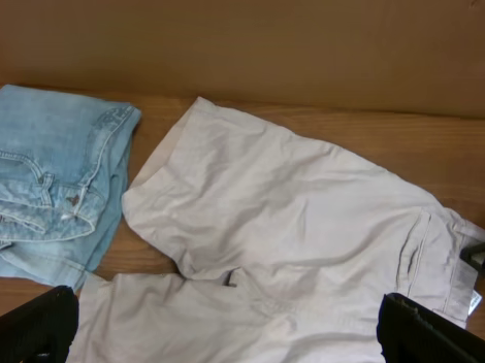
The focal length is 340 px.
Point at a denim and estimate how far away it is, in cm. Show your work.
Position in the image: (37, 190)
Endpoints: (20, 277), (55, 92)
Span in the image = √((55 - 20)² + (277 - 92)²) = 188 px
Real span ≈ 27.6 cm
Depth = focal length × real span / span in the image = 340 × 27.6 / 188 = 49.9 cm
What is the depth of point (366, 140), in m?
0.58
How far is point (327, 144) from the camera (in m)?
0.56
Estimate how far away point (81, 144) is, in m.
0.49
